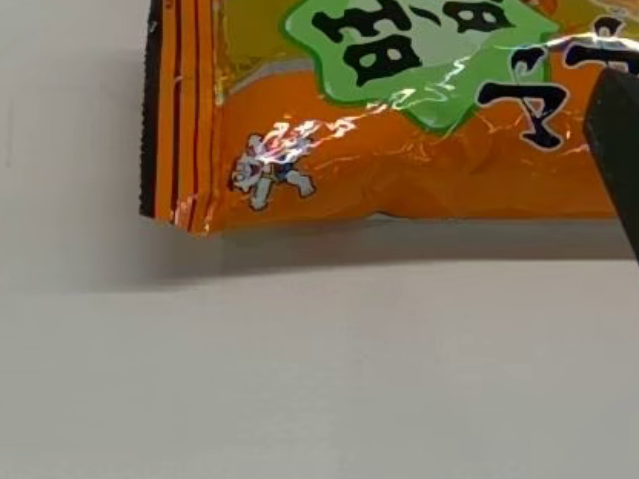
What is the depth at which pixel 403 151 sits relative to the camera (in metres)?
0.261

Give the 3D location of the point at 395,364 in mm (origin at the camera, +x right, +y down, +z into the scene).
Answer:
(17, 30, 255)

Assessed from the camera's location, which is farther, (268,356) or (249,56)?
(249,56)

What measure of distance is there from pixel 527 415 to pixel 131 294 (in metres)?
0.101

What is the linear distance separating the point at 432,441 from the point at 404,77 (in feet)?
0.300

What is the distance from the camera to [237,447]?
0.233m

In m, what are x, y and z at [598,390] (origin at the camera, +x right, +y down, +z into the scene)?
(0.066, 0.036, 0.258)

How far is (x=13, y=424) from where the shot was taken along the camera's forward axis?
0.746ft

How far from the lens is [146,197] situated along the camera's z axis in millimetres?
257

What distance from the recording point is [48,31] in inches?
13.21

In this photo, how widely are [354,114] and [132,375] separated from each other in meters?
0.087

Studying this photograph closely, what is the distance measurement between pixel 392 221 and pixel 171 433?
3.70 inches

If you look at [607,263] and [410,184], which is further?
[607,263]

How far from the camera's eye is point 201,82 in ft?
0.909

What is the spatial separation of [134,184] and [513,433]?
12.2 cm

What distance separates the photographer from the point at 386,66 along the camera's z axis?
0.266 m

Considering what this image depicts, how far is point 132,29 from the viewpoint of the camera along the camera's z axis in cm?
34.1

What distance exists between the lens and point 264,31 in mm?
278

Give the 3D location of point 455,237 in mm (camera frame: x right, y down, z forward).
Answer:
(36, -1, 288)
